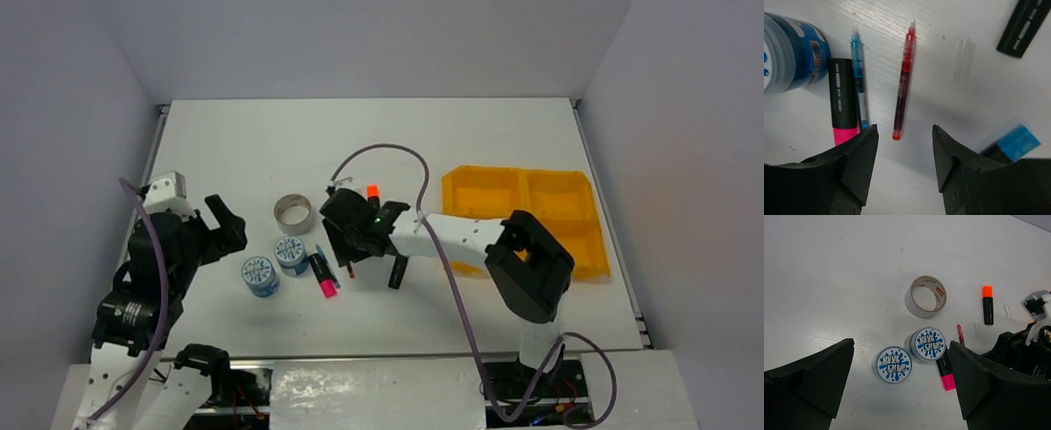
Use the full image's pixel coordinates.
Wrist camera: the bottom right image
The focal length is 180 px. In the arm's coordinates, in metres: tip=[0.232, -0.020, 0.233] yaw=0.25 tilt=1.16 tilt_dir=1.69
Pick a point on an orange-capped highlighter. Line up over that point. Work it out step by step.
Orange-capped highlighter: pixel (987, 304)
Spot straight below the gripper: (876, 357)
Gap right in the image ≈ 0.284 m
Gap up in the image ≈ 0.145 m
Image right, in the arm's axes = (cos(yaw), sin(yaw)) = (cos(0.25), sin(0.25)) = (0.969, 0.247)
Image up, in the arm's axes = (-sin(yaw), cos(yaw)) = (-0.247, 0.969)
Move = gap right · image right + gap up · image up = 0.284 · (0.969, 0.247) + 0.145 · (-0.247, 0.969) = (0.239, 0.211) m
Goal = tip + move = (0.232, -0.020) + (0.239, 0.211) = (0.471, 0.191) m
Distance to move = √(0.239² + 0.211²) = 0.319 m
Lined up before the move (within 0.02 m)? 0.319 ≥ 0.02, so no
